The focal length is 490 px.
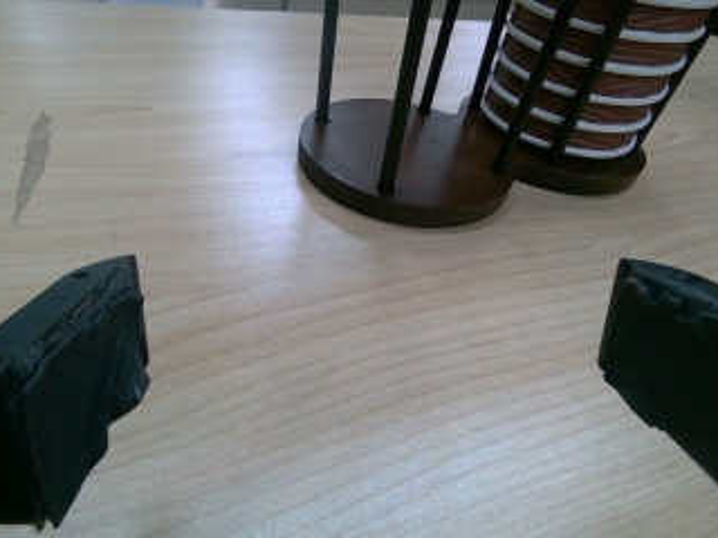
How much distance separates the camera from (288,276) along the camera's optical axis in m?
0.179

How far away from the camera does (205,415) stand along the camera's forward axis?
0.132 m

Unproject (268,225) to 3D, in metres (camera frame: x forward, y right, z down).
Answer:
(0.199, -0.038, -0.018)

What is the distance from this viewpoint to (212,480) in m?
0.119

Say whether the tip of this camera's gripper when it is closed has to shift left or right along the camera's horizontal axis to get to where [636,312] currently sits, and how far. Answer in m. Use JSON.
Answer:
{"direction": "right", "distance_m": 0.046}

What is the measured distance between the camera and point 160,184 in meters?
0.208

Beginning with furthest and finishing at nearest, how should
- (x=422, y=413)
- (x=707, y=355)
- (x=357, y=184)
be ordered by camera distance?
(x=357, y=184) > (x=422, y=413) > (x=707, y=355)

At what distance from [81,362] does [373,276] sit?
13.0cm

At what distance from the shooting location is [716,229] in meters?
0.260

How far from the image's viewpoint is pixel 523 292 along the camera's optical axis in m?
0.196

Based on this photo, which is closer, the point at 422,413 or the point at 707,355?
the point at 707,355

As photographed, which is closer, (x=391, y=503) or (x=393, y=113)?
(x=391, y=503)

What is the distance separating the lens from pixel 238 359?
0.148 m

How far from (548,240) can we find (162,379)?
0.568ft

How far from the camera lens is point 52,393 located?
5.9 centimetres

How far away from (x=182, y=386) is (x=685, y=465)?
14.8 centimetres

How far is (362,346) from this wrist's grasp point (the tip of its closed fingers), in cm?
4.9

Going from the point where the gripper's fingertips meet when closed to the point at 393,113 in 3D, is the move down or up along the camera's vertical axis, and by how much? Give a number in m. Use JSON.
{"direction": "up", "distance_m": 0.068}

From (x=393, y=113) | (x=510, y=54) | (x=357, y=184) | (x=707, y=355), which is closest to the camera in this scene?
(x=707, y=355)

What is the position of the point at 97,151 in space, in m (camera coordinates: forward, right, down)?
(0.219, -0.123, -0.055)

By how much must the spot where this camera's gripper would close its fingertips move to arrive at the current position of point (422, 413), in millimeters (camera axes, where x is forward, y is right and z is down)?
(31, 18, 35)

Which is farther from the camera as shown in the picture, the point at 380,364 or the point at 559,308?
the point at 559,308

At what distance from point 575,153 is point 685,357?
20.0cm

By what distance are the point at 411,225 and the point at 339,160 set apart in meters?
0.046

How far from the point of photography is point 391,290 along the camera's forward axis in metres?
0.183

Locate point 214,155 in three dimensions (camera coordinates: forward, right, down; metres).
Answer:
(0.233, -0.071, -0.055)

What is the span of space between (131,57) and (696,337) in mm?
341
